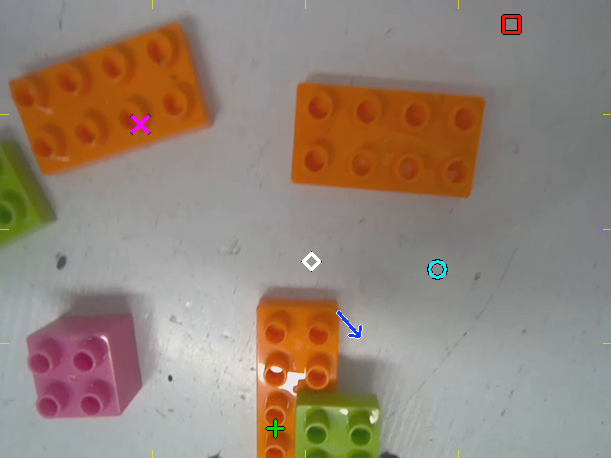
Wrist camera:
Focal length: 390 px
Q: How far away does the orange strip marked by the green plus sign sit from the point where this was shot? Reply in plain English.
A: The depth is 0.147 m.
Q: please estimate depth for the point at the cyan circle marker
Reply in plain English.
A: Roughly 0.150 m from the viewpoint.
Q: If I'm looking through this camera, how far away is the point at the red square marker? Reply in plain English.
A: Depth: 0.137 m.
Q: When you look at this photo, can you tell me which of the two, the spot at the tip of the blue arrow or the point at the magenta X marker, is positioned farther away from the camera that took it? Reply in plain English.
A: The spot at the tip of the blue arrow is deeper.
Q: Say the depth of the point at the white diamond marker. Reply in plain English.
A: Depth: 0.146 m.
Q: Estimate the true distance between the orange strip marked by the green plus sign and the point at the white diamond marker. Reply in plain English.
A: Roughly 0.061 m in a straight line.
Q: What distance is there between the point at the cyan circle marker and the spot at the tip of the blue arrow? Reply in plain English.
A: The distance is about 0.037 m.
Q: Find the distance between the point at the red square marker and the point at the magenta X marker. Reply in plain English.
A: Roughly 0.125 m.
